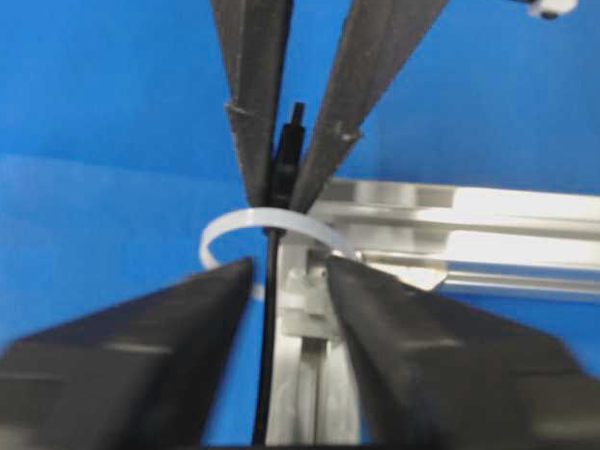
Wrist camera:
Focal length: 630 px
Q1. How far off is point column 122, row 368 from whoever took this picture in cm? Answer in a sentence.
A1. I'd estimate 7.6 centimetres.

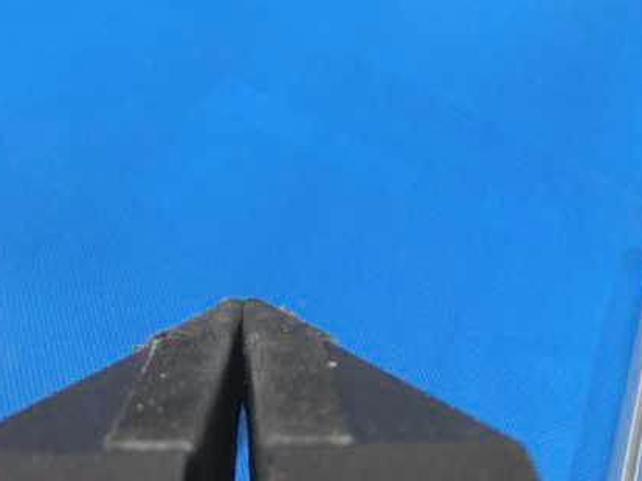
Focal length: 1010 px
Q2. How far off is point column 200, row 100 from whoever took this picture in cm? Answer in a sentence.
A2. I'd estimate 32.4 centimetres.

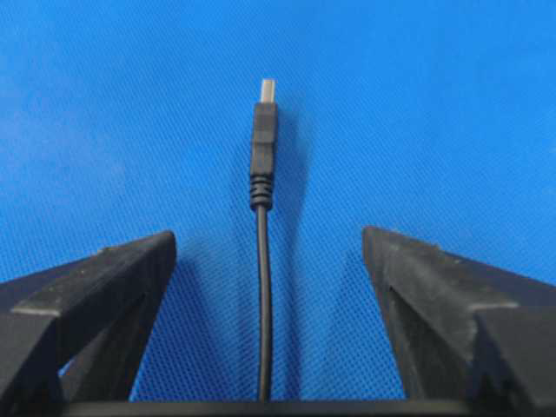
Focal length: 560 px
Q3. How far off is point column 116, row 175 from whoever took this picture in cm? Answer in a sentence.
A3. I'd estimate 17.0 centimetres.

